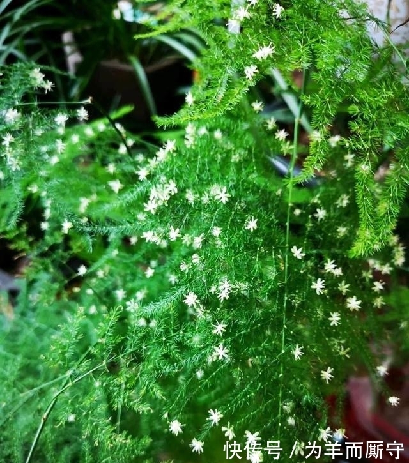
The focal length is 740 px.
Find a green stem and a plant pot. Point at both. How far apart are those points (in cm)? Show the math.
Green stem: pixel (287, 250), depth ≈ 42.4 cm
Plant pot: pixel (129, 90), depth ≈ 65.4 cm
Difference in the image plane ≈ 17.7 cm
Depth difference = 65.4 - 42.4 = 23.0 cm
Total distance = √(difference in the image plane² + depth difference²) = √(17.7² + 23.0²) = 29.0 cm
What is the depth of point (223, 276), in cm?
40.6
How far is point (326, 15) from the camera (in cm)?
38.8
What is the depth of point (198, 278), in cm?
40.7
